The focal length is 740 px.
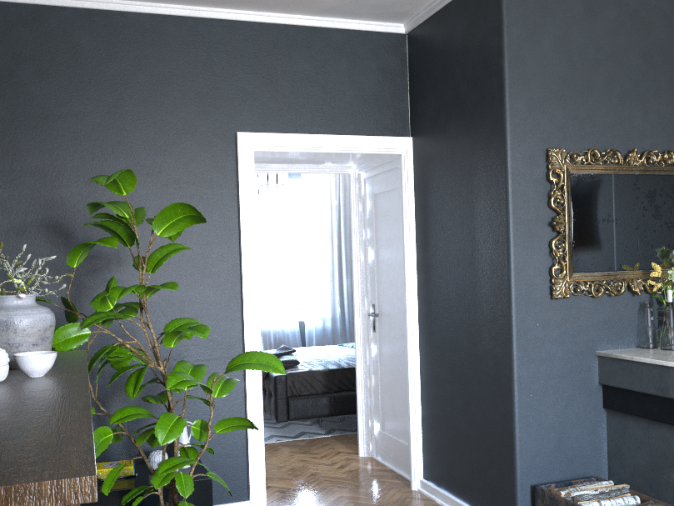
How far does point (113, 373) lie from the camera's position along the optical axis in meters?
4.16

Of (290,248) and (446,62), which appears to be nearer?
(446,62)

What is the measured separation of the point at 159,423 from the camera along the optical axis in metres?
3.00

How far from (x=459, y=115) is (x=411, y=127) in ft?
2.06

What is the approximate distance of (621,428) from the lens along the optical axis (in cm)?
377

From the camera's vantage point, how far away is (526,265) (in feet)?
12.3

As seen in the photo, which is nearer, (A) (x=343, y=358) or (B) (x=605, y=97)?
(B) (x=605, y=97)

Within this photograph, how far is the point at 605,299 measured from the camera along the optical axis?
12.8 ft

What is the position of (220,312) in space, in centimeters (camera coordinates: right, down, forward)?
(-69, 35, 437)

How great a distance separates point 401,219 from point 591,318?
157 cm

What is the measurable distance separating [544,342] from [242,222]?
1.85 meters

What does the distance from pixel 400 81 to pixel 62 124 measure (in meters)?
2.08

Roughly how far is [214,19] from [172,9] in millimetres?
244

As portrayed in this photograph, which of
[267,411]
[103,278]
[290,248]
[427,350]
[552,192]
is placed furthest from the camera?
[290,248]

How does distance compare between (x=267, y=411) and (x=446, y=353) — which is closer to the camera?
(x=446, y=353)

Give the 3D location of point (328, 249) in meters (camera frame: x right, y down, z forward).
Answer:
(-0.11, -0.04, 9.41)

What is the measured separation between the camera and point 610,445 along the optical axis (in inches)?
152

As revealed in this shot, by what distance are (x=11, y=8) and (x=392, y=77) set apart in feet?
7.37

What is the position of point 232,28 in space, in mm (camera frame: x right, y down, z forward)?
(-618, -1330, 4444)

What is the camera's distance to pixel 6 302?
2336 millimetres

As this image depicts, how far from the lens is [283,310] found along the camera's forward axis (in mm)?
9175

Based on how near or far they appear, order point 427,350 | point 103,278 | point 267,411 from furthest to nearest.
1. point 267,411
2. point 427,350
3. point 103,278

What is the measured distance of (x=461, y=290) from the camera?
420cm
